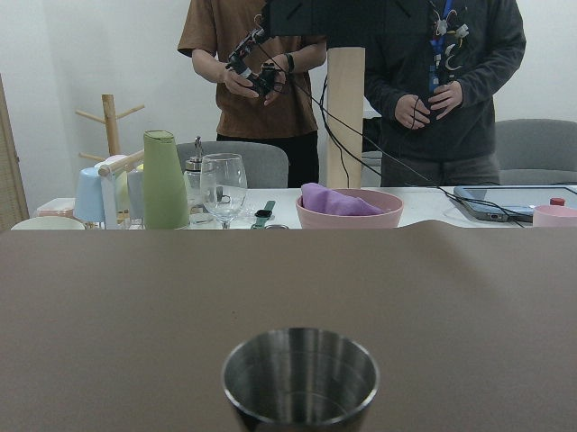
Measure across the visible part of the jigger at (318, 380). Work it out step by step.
Actual span ≈ 6.5 cm
Edges: (222, 380), (378, 380)
Span in the image = 378 − 222 = 156 px
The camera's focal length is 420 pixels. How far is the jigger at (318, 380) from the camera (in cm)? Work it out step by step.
Distance from the camera = focal length × actual span / span in the image = 420 × 6.5 / 156 = 17.5 cm
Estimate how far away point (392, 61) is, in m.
1.325
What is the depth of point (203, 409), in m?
0.269
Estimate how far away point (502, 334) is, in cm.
34.5
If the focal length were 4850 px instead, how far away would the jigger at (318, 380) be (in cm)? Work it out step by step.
Distance from the camera = focal length × actual span / span in the image = 4850 × 6.5 / 156 = 202.1 cm
